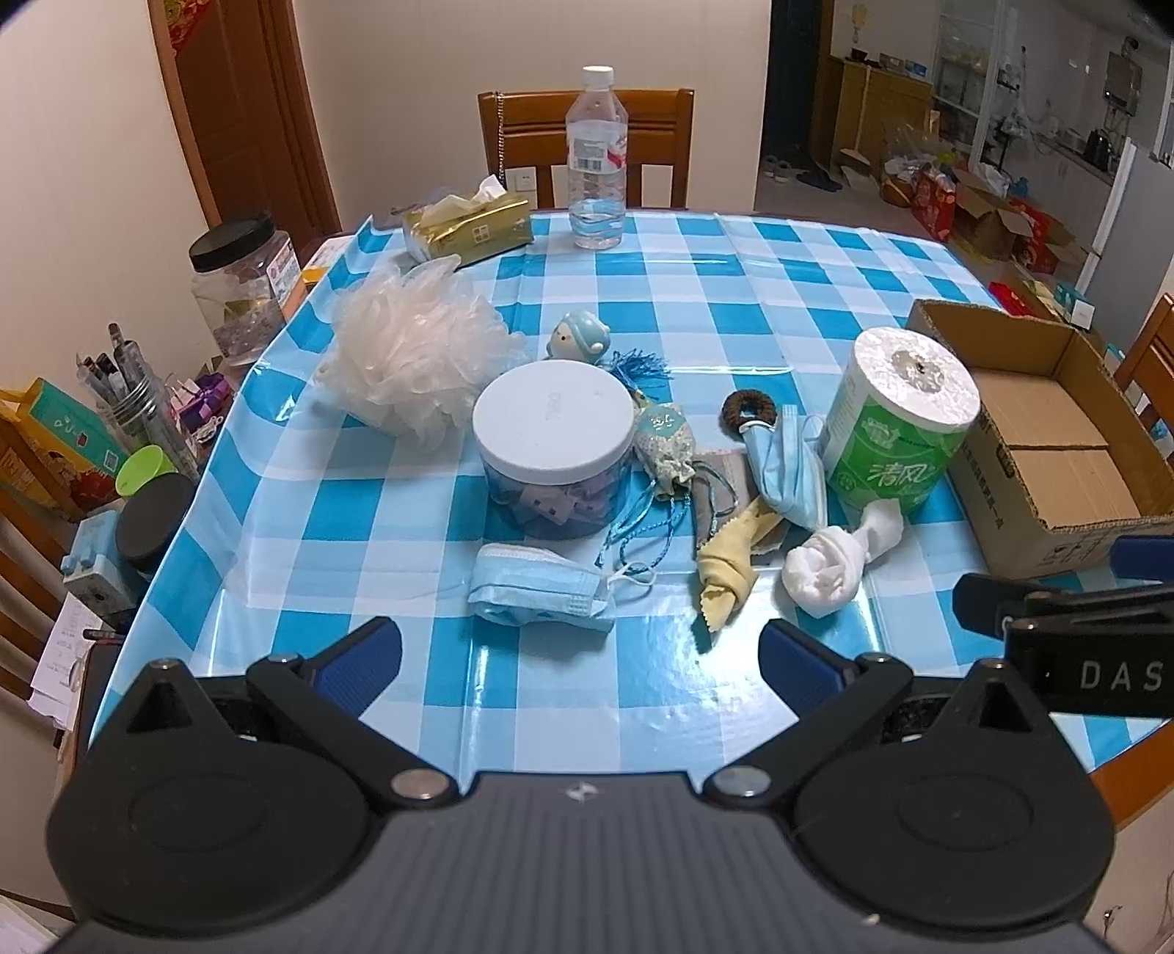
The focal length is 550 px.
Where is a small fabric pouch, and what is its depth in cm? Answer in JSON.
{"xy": [665, 448], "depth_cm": 36.7}
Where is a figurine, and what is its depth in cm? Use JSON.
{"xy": [580, 335], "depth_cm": 43.0}
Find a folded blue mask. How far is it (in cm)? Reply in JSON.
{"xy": [541, 589], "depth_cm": 29.1}
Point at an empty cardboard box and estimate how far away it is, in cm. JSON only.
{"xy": [1043, 434], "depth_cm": 38.7}
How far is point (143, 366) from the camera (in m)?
0.319
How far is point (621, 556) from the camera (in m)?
0.334
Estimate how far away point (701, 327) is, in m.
0.499
